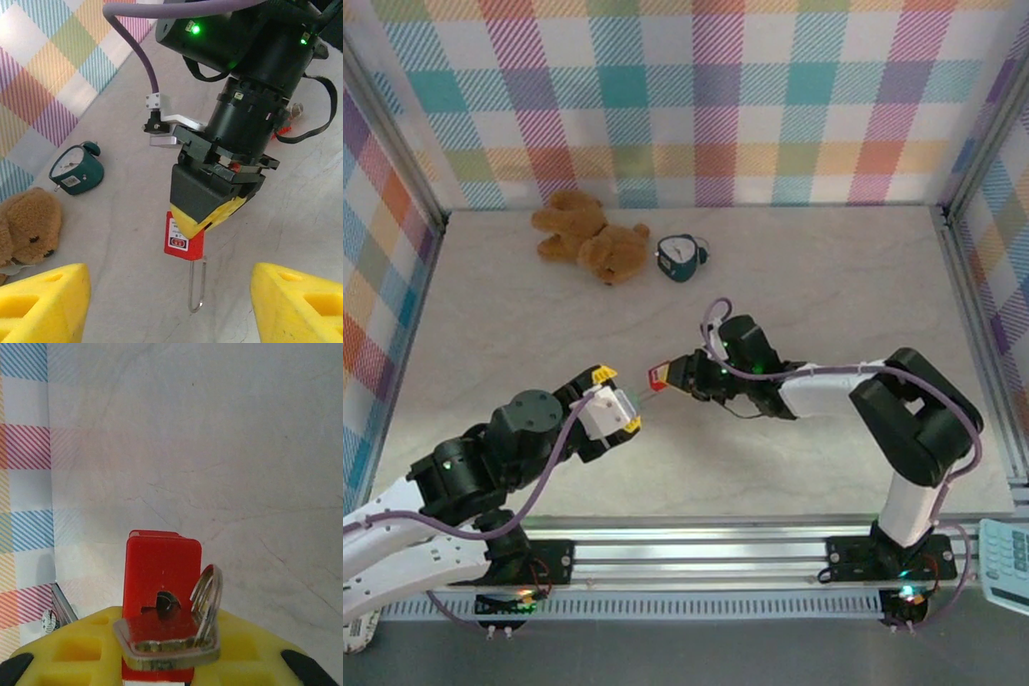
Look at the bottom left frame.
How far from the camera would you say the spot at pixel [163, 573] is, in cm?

Estimated at 7.4 centimetres.

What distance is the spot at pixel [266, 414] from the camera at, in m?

I'd say 0.138 metres.

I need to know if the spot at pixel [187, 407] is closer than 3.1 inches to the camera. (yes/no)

No.

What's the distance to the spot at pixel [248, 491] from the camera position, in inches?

Depth: 5.9 inches.

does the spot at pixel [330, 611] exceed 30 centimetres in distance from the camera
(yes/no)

No.

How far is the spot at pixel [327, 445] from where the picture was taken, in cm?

Approximately 11.6 centimetres.

